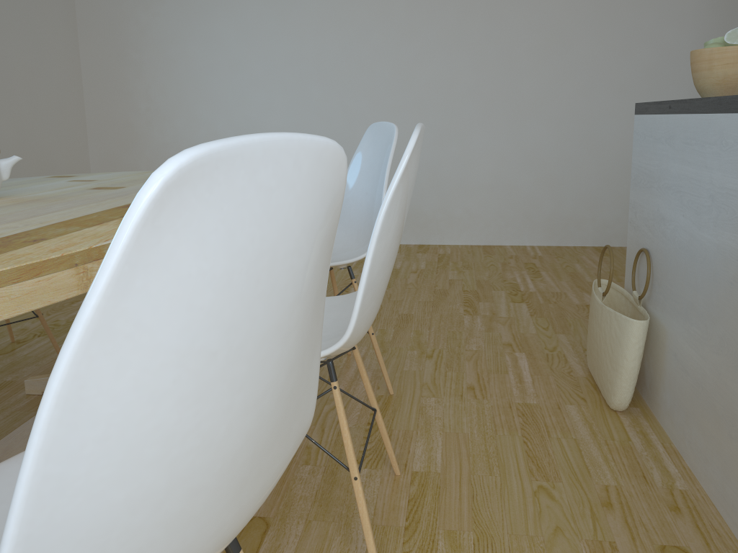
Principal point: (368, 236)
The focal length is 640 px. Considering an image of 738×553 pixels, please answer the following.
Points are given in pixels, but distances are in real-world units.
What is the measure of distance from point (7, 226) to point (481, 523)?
117 centimetres

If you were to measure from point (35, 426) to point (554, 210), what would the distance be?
4.36 metres

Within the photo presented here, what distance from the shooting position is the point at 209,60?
462cm

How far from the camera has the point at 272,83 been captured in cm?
459

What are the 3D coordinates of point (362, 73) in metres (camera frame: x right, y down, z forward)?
(-0.05, -1.15, 4.50)

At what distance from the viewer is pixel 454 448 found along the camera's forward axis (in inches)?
70.1

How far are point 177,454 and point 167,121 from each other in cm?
456

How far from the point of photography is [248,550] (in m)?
1.37

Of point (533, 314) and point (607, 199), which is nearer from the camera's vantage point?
point (533, 314)

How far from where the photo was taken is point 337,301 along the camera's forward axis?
1.56 metres

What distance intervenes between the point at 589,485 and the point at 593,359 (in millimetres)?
633

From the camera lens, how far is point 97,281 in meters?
0.41

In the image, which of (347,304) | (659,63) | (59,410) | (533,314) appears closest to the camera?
(59,410)

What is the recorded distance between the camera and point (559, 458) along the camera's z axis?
5.65 ft

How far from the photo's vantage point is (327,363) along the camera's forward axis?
4.21 ft

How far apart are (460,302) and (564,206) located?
1.68 metres

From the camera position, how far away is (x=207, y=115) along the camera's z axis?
15.4 feet

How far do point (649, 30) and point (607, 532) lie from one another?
3678 mm

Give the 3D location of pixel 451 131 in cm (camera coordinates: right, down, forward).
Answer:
(58, -74, 448)

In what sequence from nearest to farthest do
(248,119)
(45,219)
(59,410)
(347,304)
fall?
(59,410), (45,219), (347,304), (248,119)

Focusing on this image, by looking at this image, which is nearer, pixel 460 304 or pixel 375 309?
pixel 375 309

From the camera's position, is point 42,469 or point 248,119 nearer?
point 42,469

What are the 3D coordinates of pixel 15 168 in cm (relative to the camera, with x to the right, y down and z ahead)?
(-225, -43, 406)
